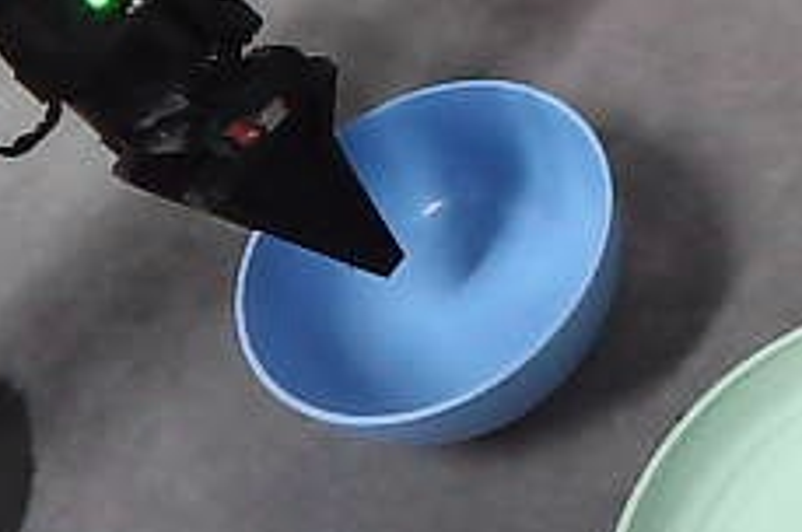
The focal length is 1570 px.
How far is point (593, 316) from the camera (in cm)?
50.3
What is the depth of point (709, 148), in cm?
57.8
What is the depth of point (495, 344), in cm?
53.9
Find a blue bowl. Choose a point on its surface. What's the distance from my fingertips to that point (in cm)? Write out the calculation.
Where the fingertips would meet: pixel (621, 425), depth ≈ 12.3 cm
Blue bowl: pixel (485, 173), depth ≈ 57.4 cm
Ahead = object depth − fingertip depth = 57.4 − 12.3 = 45.1 cm
Right of the fingertips ≈ -4.6 cm
Down from the fingertips ≈ 1.6 cm
Total distance = √(ahead² + right² + down²) = √(45.1² + (-4.6)² + 1.6²) = 45.4 cm
